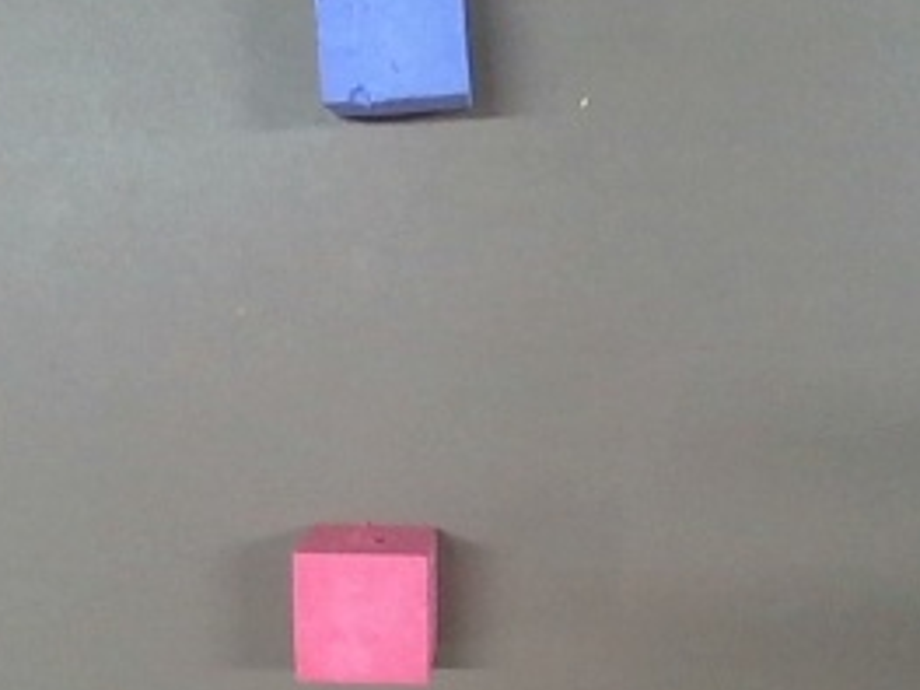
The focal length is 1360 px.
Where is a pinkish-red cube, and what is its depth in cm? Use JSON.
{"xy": [365, 604], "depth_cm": 59.6}
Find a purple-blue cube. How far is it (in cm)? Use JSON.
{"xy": [393, 33], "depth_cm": 55.0}
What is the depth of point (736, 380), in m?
0.63
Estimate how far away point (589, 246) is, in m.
0.62
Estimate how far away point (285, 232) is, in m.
0.63
